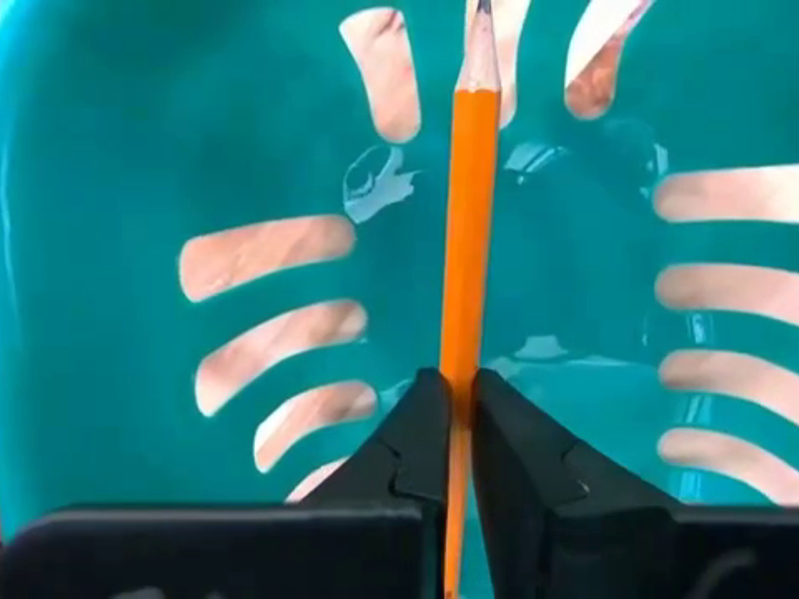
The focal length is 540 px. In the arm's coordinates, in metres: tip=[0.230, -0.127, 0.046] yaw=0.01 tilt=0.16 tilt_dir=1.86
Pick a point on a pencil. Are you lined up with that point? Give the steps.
Pencil: at (475, 110)
Going straight down, the gripper lands at: (460, 326)
Gap right in the image ≈ 0.001 m
Gap up in the image ≈ 0.055 m
Image right, in the arm's axes = (cos(yaw), sin(yaw)) = (cos(0.01), sin(0.01)) = (1.000, 0.010)
Image up, in the arm's axes = (-sin(yaw), cos(yaw)) = (-0.010, 1.000)
Move = gap right · image right + gap up · image up = 0.001 · (1.000, 0.010) + 0.055 · (-0.010, 1.000) = (0.000, 0.055) m
New position = tip + move = (0.230, -0.127) + (0.000, 0.055) = (0.230, -0.072) m
Distance to move = √(0.000² + 0.055²) = 0.055 m
Lined up (within 0.02 m)? 0.055 ≥ 0.02, so no
